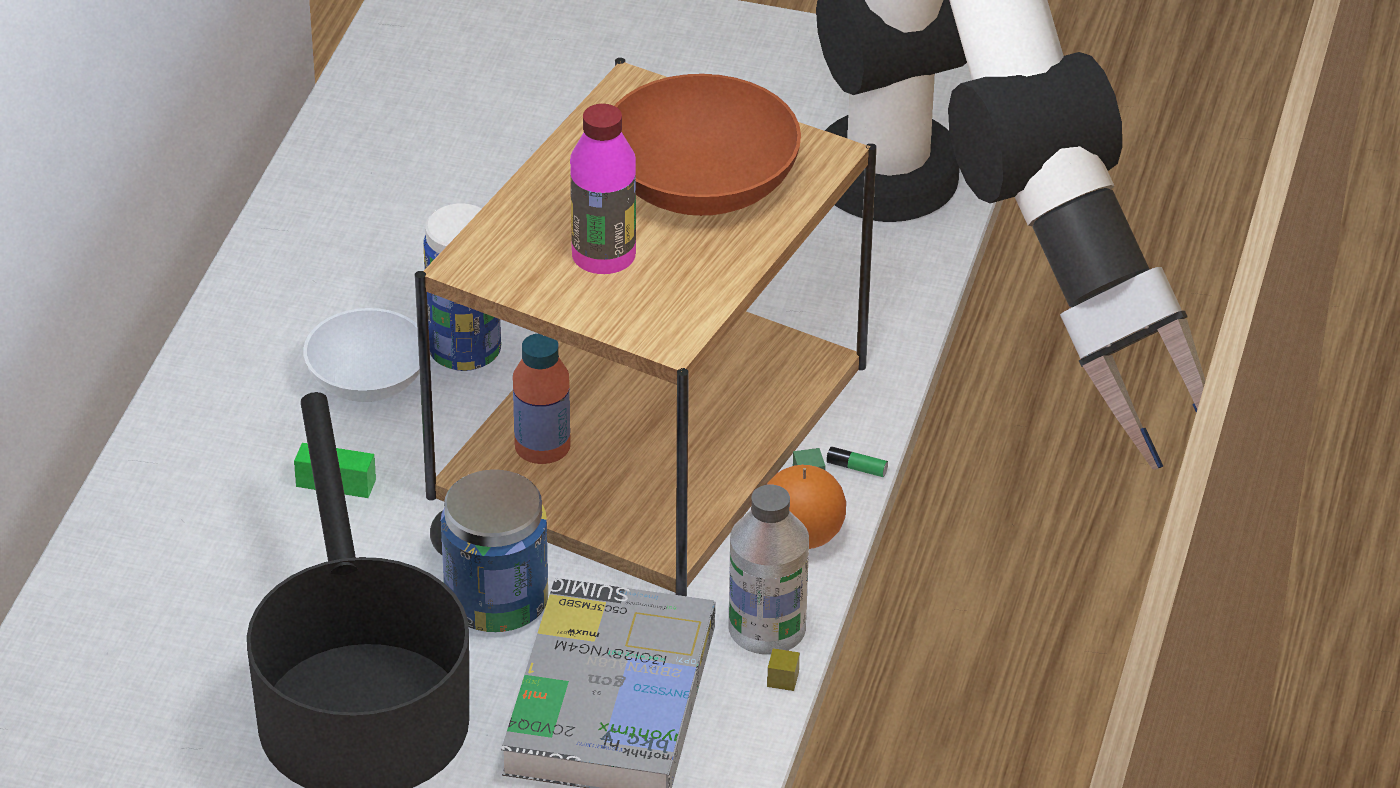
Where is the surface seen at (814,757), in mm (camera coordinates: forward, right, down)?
(4275, 121, 385)

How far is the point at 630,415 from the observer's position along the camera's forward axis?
339.0 centimetres

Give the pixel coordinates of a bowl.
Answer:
(364, 354)

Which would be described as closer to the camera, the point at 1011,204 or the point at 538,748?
the point at 538,748

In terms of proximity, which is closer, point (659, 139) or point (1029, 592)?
point (659, 139)

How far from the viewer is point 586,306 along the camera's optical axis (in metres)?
3.149

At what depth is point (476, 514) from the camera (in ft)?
10.375

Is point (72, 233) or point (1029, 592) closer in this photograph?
point (72, 233)

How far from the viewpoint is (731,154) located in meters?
3.285

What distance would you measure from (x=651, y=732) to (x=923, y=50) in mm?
726

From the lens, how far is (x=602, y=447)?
3.360 meters

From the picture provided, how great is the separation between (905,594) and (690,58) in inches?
35.13

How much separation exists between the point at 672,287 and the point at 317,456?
1.034 feet

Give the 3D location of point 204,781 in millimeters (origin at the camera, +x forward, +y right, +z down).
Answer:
(3099, -381, 298)

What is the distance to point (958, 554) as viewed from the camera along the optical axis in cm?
450.6

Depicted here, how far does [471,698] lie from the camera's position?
10.388ft

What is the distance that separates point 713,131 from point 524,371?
250mm

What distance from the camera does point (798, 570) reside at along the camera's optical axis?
3.156 metres
